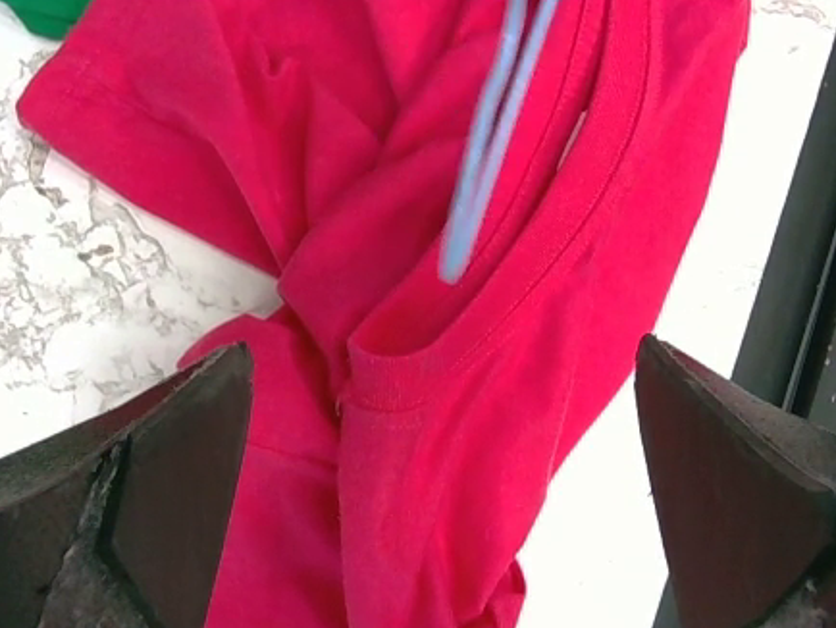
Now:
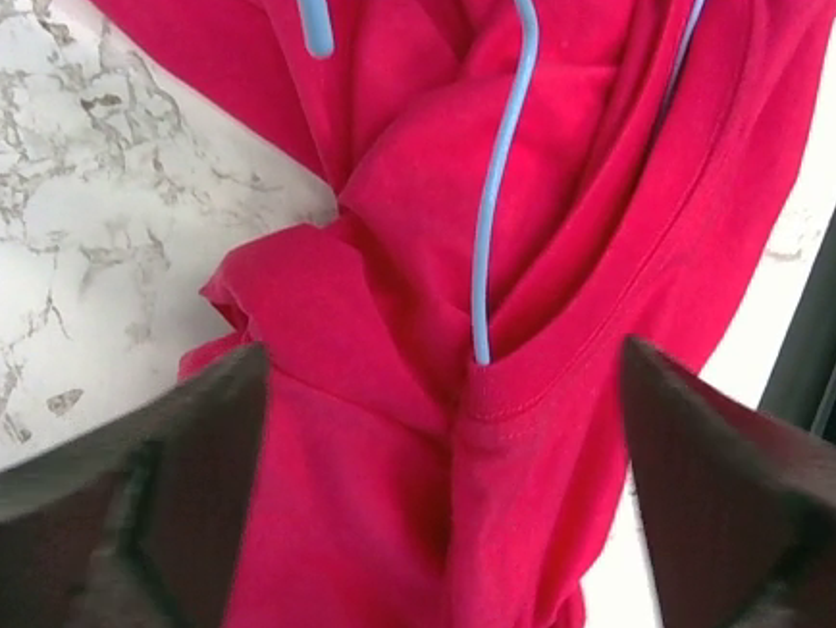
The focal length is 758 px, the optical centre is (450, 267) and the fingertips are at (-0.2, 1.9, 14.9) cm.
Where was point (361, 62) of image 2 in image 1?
[308, 176]
